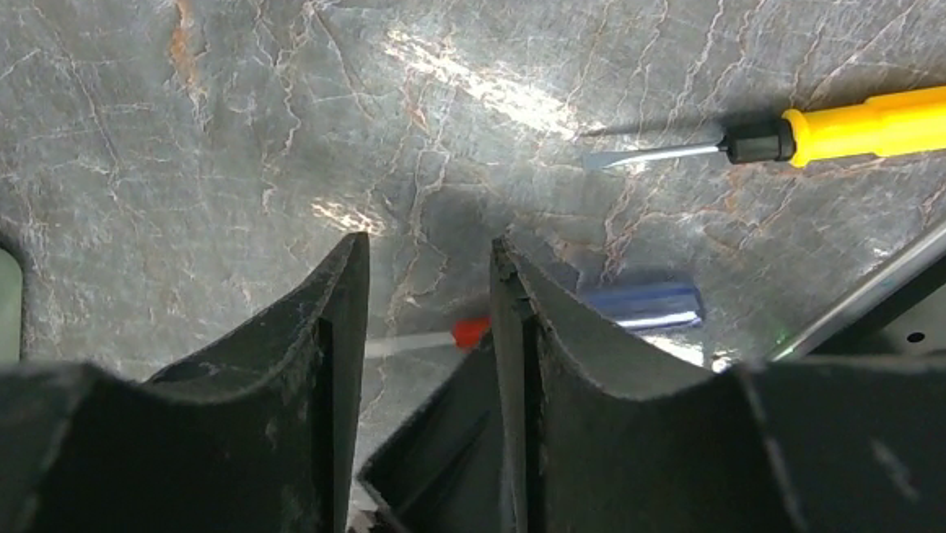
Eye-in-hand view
[request] Is the yellow-handled screwdriver located at x=919, y=121 left or right of the gripper, and by how much? (in centimeters) No need to be exact. Tell me briefly.
[reply] Probably 15 cm to the right.
[request] Approach-axis distance from fingertips to the yellow-handled screwdriver located at x=919, y=121, please. (in centimeters) No need to be exact. Tell me briefly.
[reply] I'd say 5 cm.
